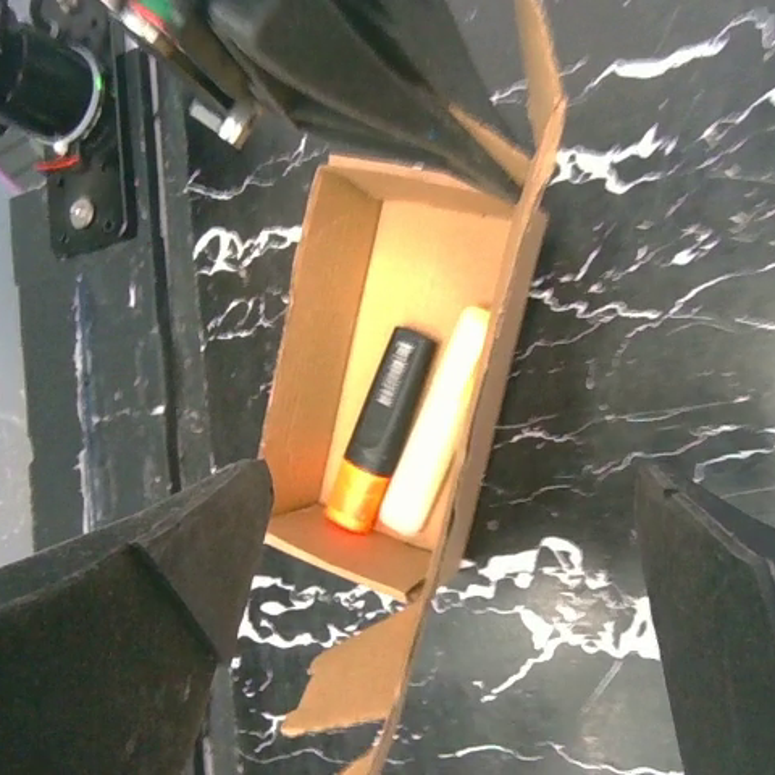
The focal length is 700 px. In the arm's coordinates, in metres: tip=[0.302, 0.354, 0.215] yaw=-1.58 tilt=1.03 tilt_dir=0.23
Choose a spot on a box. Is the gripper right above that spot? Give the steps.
Box: at (418, 249)
Where the gripper would land: (609, 472)
Error right in the image ≈ -0.092 m
Error up in the image ≈ 0.114 m
Image right, in the arm's axes = (cos(yaw), sin(yaw)) = (cos(-1.58), sin(-1.58)) = (-0.009, -1.000)
Image up, in the arm's axes = (-sin(yaw), cos(yaw)) = (1.000, -0.009)
Move = error right × image right + error up × image up = -0.092 × (-0.009, -1.000) + 0.114 × (1.000, -0.009) = (0.115, 0.091) m
Goal = tip + move = (0.302, 0.354) + (0.115, 0.091) = (0.417, 0.445) m
Distance to move = √(0.115² + 0.091²) = 0.147 m
Lined up (within 0.02 m)? 0.147 ≥ 0.02, so no
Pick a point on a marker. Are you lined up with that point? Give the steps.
Marker: at (399, 380)
Where the gripper would land: (609, 472)
Error right in the image ≈ -0.098 m
Error up in the image ≈ 0.046 m
Image right, in the arm's axes = (cos(yaw), sin(yaw)) = (cos(-1.58), sin(-1.58)) = (-0.009, -1.000)
Image up, in the arm's axes = (-sin(yaw), cos(yaw)) = (1.000, -0.009)
Move = error right × image right + error up × image up = -0.098 × (-0.009, -1.000) + 0.046 × (1.000, -0.009) = (0.047, 0.098) m
Goal = tip + move = (0.302, 0.354) + (0.047, 0.098) = (0.349, 0.452) m
Distance to move = √(0.047² + 0.098²) = 0.109 m
Lined up (within 0.02 m)? 0.109 ≥ 0.02, so no
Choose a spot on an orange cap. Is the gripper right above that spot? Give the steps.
Orange cap: at (360, 488)
Where the gripper would land: (609, 472)
Error right in the image ≈ -0.123 m
Error up in the image ≈ -0.007 m
Image right, in the arm's axes = (cos(yaw), sin(yaw)) = (cos(-1.58), sin(-1.58)) = (-0.009, -1.000)
Image up, in the arm's axes = (-sin(yaw), cos(yaw)) = (1.000, -0.009)
Move = error right × image right + error up × image up = -0.123 × (-0.009, -1.000) + (-0.007) × (1.000, -0.009) = (-0.006, 0.123) m
Goal = tip + move = (0.302, 0.354) + (-0.006, 0.123) = (0.296, 0.477) m
Distance to move = √((-0.006)² + 0.123²) = 0.123 m
Lined up (within 0.02 m)? 0.123 ≥ 0.02, so no
